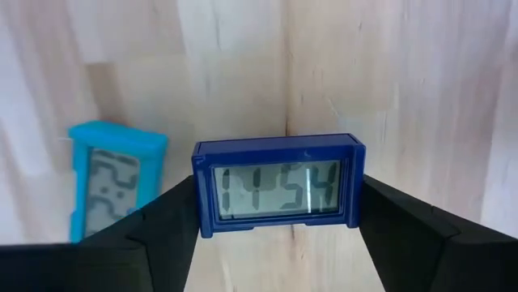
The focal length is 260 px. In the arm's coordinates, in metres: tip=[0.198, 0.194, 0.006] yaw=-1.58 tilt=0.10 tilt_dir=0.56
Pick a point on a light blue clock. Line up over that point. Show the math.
Light blue clock: at (115, 180)
Where the gripper would land: (283, 188)
Gap right in the picture ≈ -0.073 m
Gap up in the picture ≈ 0.000 m
Picture right, in the arm's axes = (cos(yaw), sin(yaw)) = (cos(-1.58), sin(-1.58)) = (-0.009, -1.000)
Picture up, in the arm's axes = (-sin(yaw), cos(yaw)) = (1.000, -0.009)
Move = gap right · picture right + gap up · picture up = -0.073 · (-0.009, -1.000) + 0.000 · (1.000, -0.009) = (0.001, 0.073) m
Goal = tip + move = (0.198, 0.194) + (0.001, 0.073) = (0.199, 0.267) m
Length of the move = √(0.001² + 0.073²) = 0.073 m
Lined up to begin with (within 0.02 m)? 0.073 ≥ 0.02, so no
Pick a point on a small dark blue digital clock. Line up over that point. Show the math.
Small dark blue digital clock: at (278, 186)
Where the gripper would land: (283, 188)
Gap right in the picture ≈ -0.003 m
Gap up in the picture ≈ 0.006 m
Picture right, in the arm's axes = (cos(yaw), sin(yaw)) = (cos(-1.58), sin(-1.58)) = (-0.009, -1.000)
Picture up, in the arm's axes = (-sin(yaw), cos(yaw)) = (1.000, -0.009)
Move = gap right · picture right + gap up · picture up = -0.003 · (-0.009, -1.000) + 0.006 · (1.000, -0.009) = (0.006, 0.003) m
Goal = tip + move = (0.198, 0.194) + (0.006, 0.003) = (0.204, 0.197) m
Length of the move = √(0.006² + 0.003²) = 0.007 m
Lined up to begin with (within 0.02 m)? 0.007 < 0.02, so yes
